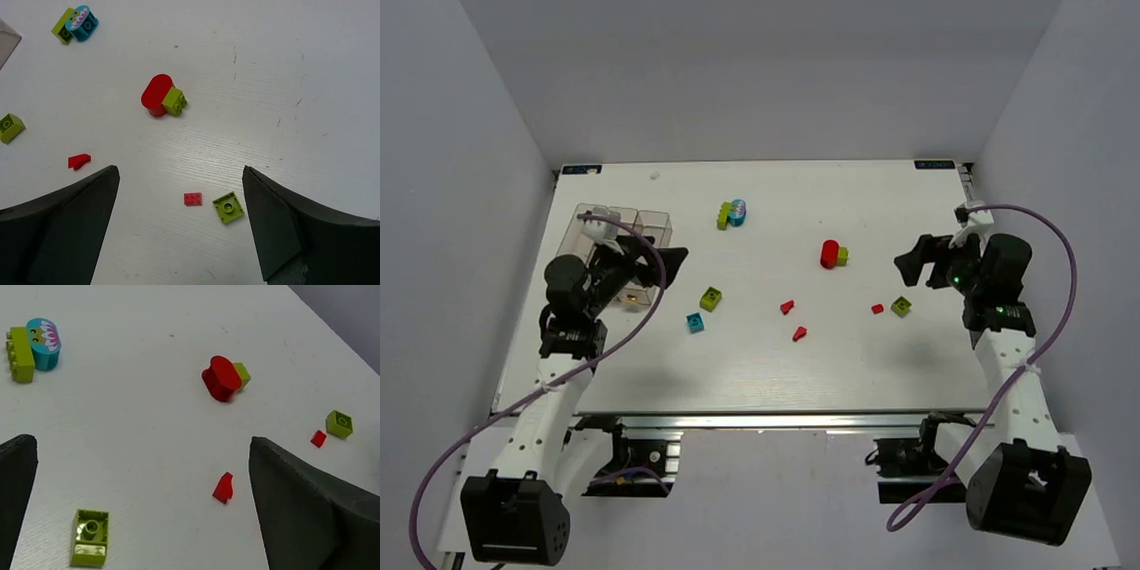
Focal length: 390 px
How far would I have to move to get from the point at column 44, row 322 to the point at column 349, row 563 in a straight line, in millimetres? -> 481
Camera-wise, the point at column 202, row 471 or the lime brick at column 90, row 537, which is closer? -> lime brick at column 90, row 537
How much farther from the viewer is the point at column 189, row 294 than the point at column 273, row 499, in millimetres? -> 572
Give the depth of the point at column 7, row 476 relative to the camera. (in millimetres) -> 119
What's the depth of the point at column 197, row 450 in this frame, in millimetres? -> 504
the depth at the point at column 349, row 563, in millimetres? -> 76
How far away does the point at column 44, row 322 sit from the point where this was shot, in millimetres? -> 475
